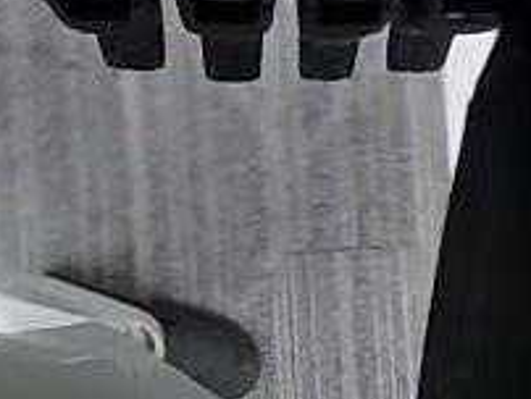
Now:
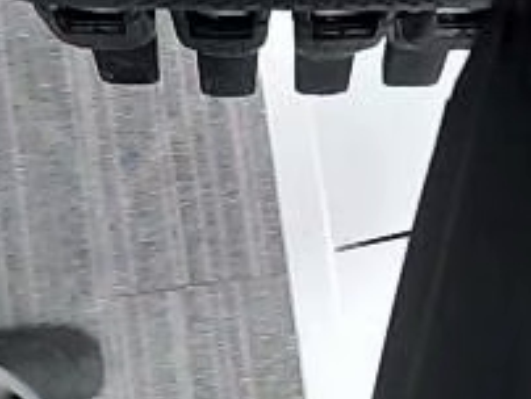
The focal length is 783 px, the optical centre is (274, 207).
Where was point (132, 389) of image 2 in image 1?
[298, 342]
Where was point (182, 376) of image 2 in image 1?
[345, 334]
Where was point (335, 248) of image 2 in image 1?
hidden
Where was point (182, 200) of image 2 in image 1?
[356, 164]
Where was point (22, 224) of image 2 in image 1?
[207, 178]
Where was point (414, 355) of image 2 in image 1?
on the gripper
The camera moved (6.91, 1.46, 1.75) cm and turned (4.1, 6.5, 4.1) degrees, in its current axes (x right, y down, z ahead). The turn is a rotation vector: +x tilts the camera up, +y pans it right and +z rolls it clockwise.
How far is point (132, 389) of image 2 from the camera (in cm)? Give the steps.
In image 1: (298, 342)
Lens distortion: small
Corrected for the turn = (298, 342) rotated by (-4.1, -6.5, -4.1) degrees = (221, 402)
Disparity in x = 221 − 132 = 89 px
Pixels from centre = 221 − 274 = -53 px
Depth = (focal length × move right − pixels from centre × move ahead) / disparity = (783 × 6.91 − (-53) × 1.75) / 89 = (5410.53 − (-92.75)) / 89 = 5503.28 / 89 = 61.8 cm
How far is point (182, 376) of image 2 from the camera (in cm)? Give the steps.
In image 1: (345, 334)
Lens distortion: small
Corrected for the turn = (345, 334) rotated by (-4.1, -6.5, -4.1) degrees = (267, 389)
Disparity in x = 267 − 182 = 85 px
Pixels from centre = 267 − 274 = -7 px
Depth = (focal length × move right − pixels from centre × move ahead) / disparity = (783 × 6.91 − (-7) × 1.75) / 85 = (5410.53 − (-12.25)) / 85 = 5422.78 / 85 = 63.8 cm
